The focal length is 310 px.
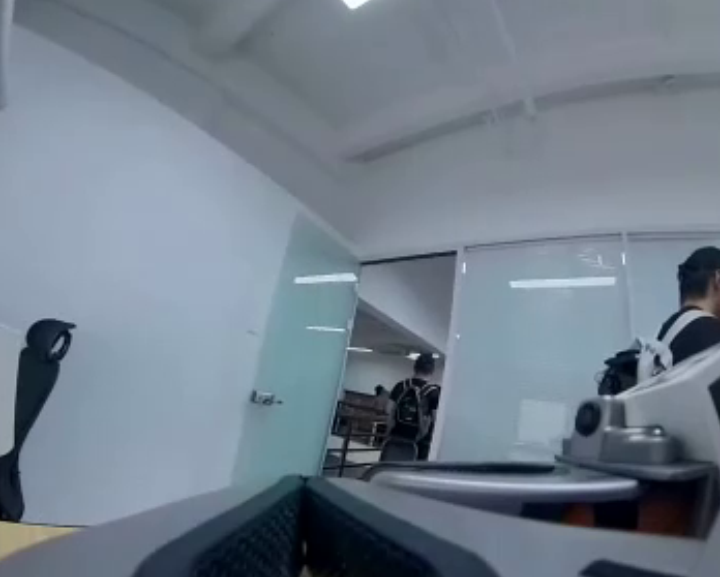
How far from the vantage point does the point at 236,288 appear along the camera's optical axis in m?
1.82

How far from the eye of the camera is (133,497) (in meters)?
1.13

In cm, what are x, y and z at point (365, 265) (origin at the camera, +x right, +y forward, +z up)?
(5.0, 288.5, 20.9)

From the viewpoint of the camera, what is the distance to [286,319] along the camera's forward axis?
2.14m

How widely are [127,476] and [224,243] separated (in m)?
1.46

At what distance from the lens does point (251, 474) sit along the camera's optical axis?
1.75 meters

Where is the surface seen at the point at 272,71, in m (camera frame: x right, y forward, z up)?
(-0.634, 2.245, 1.797)

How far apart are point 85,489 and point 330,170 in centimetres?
302.0

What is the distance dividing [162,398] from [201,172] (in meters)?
1.34

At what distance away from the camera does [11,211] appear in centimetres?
83.5

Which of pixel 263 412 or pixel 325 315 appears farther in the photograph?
pixel 325 315

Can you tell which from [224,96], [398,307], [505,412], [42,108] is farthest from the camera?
[398,307]

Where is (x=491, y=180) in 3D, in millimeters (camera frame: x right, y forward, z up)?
(1050, 2441, 851)

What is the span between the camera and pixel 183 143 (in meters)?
1.59

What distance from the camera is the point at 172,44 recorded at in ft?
5.36

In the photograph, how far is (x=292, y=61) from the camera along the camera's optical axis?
7.133ft

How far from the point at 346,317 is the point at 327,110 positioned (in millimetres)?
1869

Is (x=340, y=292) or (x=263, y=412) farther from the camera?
(x=340, y=292)

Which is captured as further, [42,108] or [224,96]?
[224,96]

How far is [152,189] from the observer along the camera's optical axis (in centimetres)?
142.0

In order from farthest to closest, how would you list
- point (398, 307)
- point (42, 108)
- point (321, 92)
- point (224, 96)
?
1. point (398, 307)
2. point (321, 92)
3. point (224, 96)
4. point (42, 108)

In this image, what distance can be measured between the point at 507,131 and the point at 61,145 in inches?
120.96

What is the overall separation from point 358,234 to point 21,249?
253.1 centimetres
